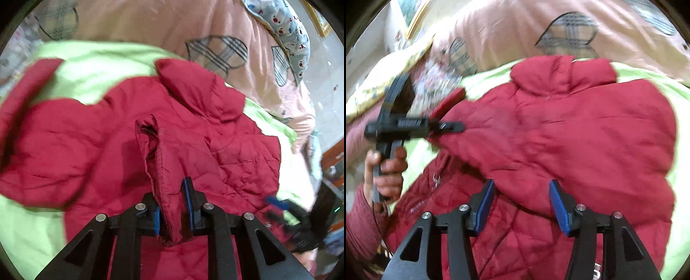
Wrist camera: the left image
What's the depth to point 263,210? about 7.7 inches
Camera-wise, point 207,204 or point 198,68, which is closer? point 207,204
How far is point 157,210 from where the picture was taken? about 3.0 inches
